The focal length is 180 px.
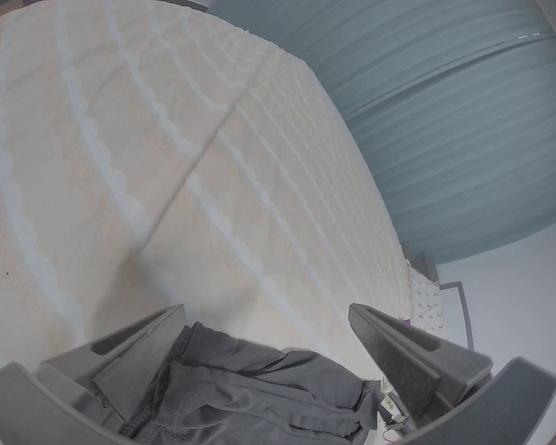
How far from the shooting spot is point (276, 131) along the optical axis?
0.315 metres

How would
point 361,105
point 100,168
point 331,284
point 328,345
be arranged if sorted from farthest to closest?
point 361,105 > point 331,284 > point 328,345 > point 100,168

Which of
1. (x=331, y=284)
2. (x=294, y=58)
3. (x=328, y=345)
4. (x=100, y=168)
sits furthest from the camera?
(x=294, y=58)

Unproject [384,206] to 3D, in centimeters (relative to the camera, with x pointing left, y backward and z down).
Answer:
(-70.4, -110.7, -10.0)

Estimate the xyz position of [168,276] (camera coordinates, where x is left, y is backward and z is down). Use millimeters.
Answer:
(85, -124, 43)

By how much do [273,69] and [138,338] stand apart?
0.612 meters

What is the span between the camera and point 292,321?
21.2 centimetres

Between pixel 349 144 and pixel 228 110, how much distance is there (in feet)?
2.478

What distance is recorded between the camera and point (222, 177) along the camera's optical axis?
19.0cm

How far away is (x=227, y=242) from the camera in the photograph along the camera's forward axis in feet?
0.572

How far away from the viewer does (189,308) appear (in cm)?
12.8

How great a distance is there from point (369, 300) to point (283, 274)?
0.350 metres

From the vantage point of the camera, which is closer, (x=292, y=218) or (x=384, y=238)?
(x=292, y=218)

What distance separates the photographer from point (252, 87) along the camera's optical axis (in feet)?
1.008

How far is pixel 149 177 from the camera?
5.13 inches

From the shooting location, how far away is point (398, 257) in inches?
40.46

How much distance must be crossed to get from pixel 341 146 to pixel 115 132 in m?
0.696

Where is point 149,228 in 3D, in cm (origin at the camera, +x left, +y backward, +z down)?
(9.9, -12.1, 0.5)

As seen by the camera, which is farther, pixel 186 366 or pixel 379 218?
pixel 379 218

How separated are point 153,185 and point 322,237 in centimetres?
27.1

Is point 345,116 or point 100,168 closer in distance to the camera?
point 100,168

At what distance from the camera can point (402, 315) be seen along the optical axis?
2.515ft
